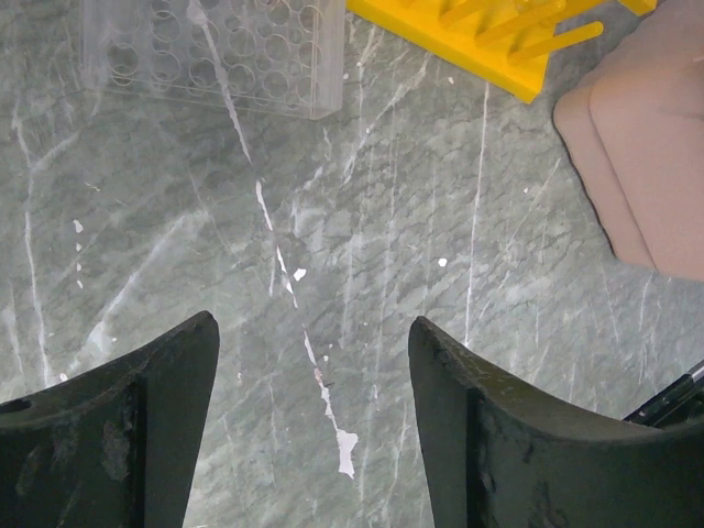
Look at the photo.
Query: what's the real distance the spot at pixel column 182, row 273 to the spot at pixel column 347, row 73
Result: 16.4 cm.
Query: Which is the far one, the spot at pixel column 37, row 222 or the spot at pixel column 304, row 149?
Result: The spot at pixel column 304, row 149.
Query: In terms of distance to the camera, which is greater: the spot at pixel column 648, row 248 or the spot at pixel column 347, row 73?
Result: The spot at pixel column 648, row 248.
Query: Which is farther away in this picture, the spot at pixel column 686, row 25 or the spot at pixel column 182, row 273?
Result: The spot at pixel column 686, row 25.
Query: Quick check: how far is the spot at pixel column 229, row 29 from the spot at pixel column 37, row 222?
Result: 14.9 cm.
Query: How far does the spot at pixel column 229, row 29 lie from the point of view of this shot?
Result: 26.9 cm.
